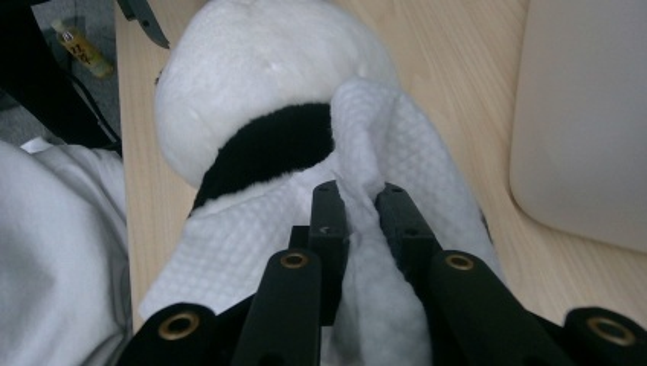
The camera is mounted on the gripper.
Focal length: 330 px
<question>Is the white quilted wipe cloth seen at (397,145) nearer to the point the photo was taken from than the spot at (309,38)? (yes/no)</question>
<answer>yes</answer>
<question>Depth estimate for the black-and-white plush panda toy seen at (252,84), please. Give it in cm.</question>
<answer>Somewhere near 14.7 centimeters.</answer>
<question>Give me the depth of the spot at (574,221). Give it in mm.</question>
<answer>That's 193 millimeters.</answer>
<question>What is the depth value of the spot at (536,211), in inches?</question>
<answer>Looks like 8.1 inches.</answer>
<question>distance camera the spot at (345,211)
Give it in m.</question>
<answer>I'd say 0.094 meters.</answer>
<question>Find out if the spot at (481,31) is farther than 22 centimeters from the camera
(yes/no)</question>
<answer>yes</answer>
